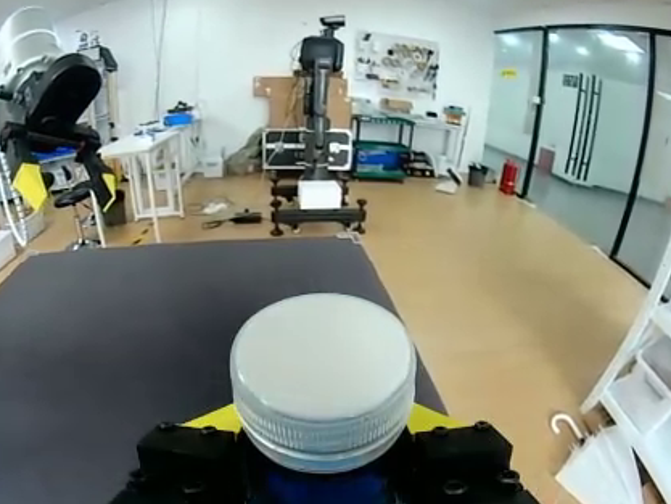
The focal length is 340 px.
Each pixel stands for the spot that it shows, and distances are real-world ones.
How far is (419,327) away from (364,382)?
5.429 ft

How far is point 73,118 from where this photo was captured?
26.7cm

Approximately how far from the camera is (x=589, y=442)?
0.81 m

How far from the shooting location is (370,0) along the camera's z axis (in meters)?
3.42

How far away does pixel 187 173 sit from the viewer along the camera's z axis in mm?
3600

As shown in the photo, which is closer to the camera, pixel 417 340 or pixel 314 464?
pixel 314 464

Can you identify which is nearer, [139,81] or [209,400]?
[209,400]

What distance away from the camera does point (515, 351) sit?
57.68 inches

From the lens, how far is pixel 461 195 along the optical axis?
3580 millimetres

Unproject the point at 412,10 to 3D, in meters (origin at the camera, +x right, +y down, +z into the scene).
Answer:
(0.975, -3.171, 3.534)

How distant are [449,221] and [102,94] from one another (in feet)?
13.80

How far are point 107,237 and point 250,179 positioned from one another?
1737mm

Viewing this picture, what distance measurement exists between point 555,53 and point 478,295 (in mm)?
3315

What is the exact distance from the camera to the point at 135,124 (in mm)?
3556

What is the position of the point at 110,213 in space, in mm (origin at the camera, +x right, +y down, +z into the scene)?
(-1829, -350, 2328)

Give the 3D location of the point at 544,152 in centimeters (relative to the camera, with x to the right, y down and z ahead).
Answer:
(249.5, -125.3, 342.2)

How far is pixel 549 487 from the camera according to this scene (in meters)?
0.80

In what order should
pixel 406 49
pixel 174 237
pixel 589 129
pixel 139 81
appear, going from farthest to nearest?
1. pixel 406 49
2. pixel 139 81
3. pixel 589 129
4. pixel 174 237

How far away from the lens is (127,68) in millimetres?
3202

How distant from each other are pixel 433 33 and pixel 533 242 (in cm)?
305.3

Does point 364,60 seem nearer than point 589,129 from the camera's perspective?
No

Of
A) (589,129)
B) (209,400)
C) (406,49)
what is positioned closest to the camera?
(209,400)

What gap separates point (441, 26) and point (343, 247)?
4.55 m
